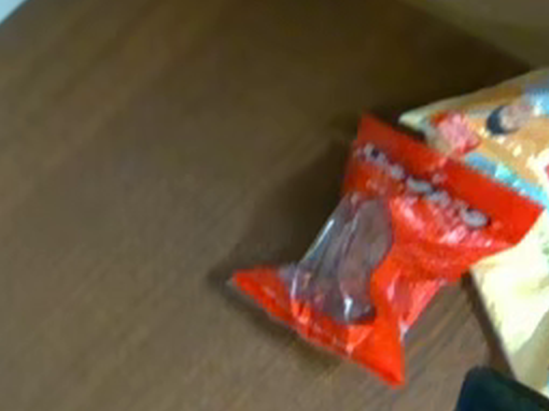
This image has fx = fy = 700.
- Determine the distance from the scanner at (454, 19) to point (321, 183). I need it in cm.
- I can't see the scanner here.
